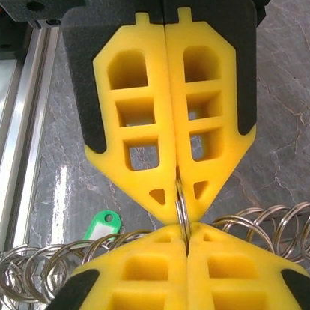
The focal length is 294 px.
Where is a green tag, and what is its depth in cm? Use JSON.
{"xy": [103, 224], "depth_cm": 22.1}
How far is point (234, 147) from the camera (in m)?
0.090
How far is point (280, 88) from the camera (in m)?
0.304
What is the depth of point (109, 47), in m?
0.077
